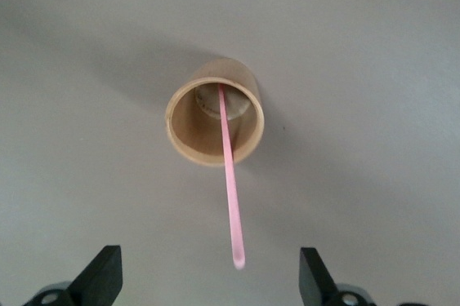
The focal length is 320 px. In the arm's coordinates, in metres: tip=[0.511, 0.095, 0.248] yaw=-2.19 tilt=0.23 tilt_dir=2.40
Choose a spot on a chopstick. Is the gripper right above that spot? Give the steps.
Chopstick: pixel (230, 180)
Spot straight below the gripper: (224, 166)
Gap right in the picture ≈ 0.005 m
Gap up in the picture ≈ -0.007 m
Picture right, in the arm's axes = (cos(yaw), sin(yaw)) = (cos(-2.19), sin(-2.19)) = (-0.580, -0.814)
Picture up, in the arm's axes = (-sin(yaw), cos(yaw)) = (0.814, -0.580)
Move = gap right * picture right + gap up * picture up = 0.005 * (-0.580, -0.814) + (-0.007) * (0.814, -0.580) = (-0.009, 0.000) m
New position = tip + move = (0.511, 0.095) + (-0.009, 0.000) = (0.502, 0.095) m
Length of the move = sqrt((-0.009)^2 + 0.000^2) = 0.009 m
Lined up (within 0.02 m)? 0.009 < 0.02, so yes
